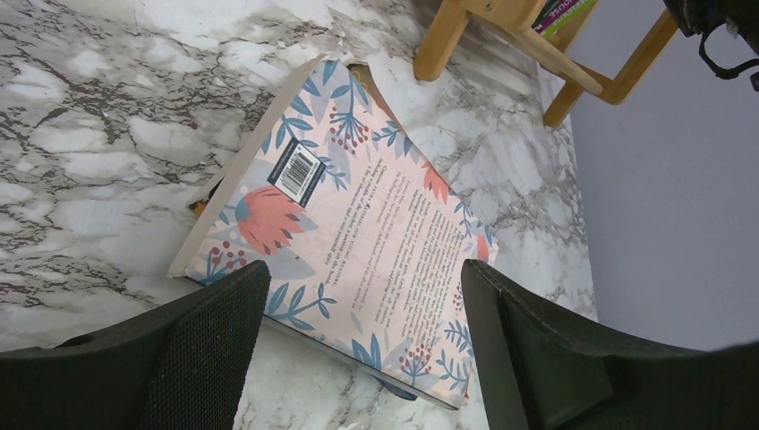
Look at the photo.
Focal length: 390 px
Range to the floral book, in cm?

19.6 centimetres

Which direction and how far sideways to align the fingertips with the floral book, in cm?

left 2.0 centimetres

